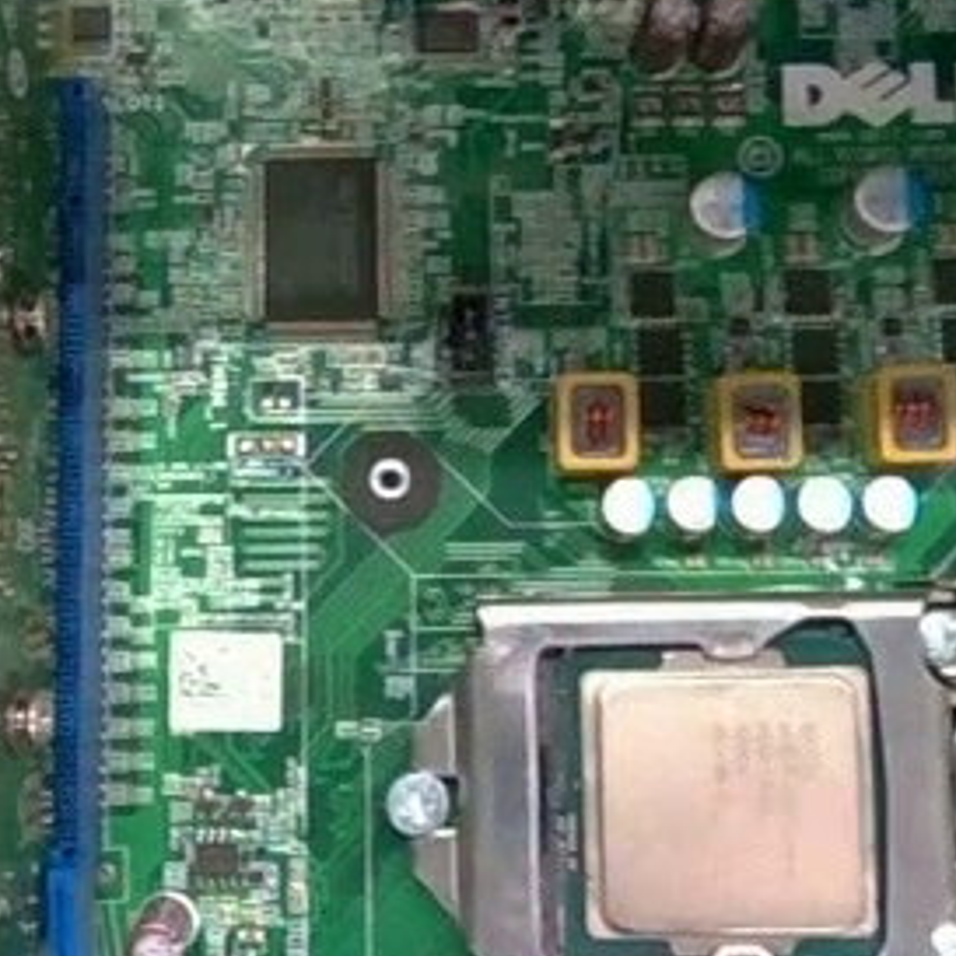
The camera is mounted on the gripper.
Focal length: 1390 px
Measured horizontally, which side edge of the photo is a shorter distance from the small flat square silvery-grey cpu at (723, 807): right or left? right
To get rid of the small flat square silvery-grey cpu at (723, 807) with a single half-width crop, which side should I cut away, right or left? right
